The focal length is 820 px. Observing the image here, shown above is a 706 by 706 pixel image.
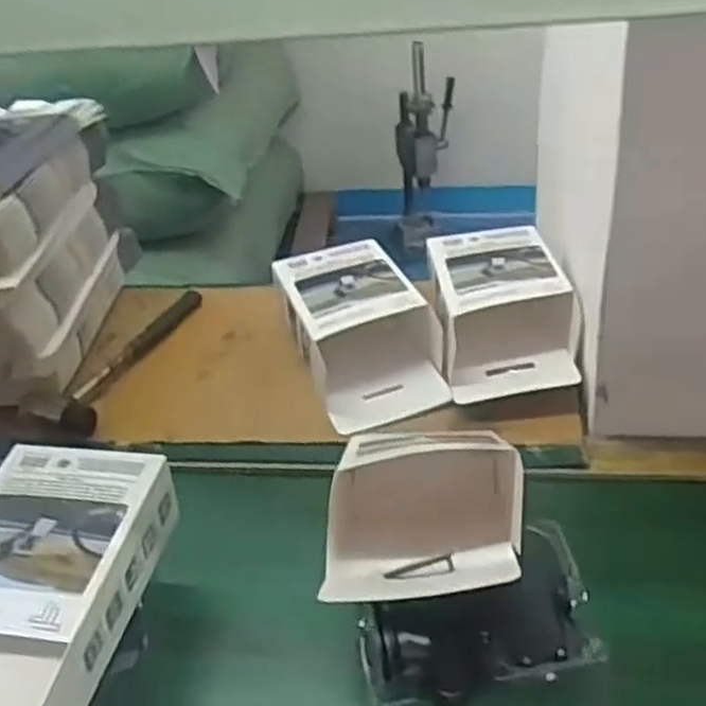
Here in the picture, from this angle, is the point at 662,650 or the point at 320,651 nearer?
the point at 662,650

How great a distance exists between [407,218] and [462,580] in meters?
2.441

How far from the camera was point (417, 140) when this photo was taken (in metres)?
2.647

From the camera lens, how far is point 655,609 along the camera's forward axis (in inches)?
23.06

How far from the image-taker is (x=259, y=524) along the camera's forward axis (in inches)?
30.58

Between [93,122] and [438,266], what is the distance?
0.493 m

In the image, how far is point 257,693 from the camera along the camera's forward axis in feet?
2.393

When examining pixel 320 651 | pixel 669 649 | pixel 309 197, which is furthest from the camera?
pixel 309 197

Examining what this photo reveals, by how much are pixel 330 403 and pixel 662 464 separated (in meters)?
0.339

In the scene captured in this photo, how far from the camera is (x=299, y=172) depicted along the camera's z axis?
9.123 ft

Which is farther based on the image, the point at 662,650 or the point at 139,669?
the point at 139,669

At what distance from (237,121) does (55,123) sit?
3.240ft

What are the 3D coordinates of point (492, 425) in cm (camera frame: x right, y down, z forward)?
(14.5, 7.5, 85.2)

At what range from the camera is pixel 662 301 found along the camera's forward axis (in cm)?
81.4

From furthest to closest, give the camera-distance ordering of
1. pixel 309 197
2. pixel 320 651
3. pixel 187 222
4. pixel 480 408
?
pixel 309 197, pixel 187 222, pixel 480 408, pixel 320 651

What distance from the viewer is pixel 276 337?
3.295ft

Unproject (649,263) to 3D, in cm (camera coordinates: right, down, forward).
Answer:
(29.4, -8.9, 81.0)

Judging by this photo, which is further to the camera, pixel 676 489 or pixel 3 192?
pixel 3 192

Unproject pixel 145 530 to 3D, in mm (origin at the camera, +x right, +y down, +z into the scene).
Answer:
(-158, 135, 632)

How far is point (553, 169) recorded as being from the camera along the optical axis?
3.817ft

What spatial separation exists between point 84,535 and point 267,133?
72.84 inches

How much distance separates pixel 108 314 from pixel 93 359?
7.7 cm

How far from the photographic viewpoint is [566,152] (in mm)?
1087
